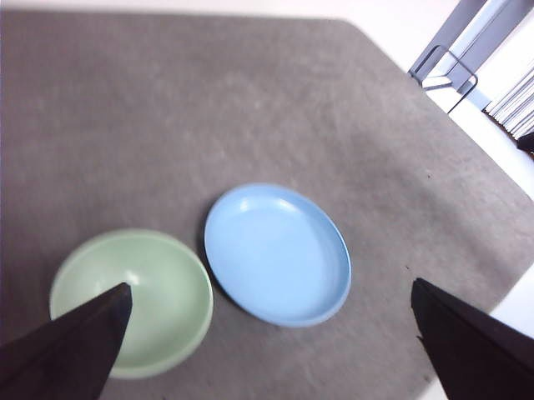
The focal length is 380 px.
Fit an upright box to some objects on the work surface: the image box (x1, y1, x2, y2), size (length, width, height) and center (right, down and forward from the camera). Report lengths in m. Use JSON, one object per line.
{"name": "blue plate", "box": [204, 184, 351, 327], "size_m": [0.195, 0.186, 0.022], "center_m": [0.016, 0.065, 0.490]}

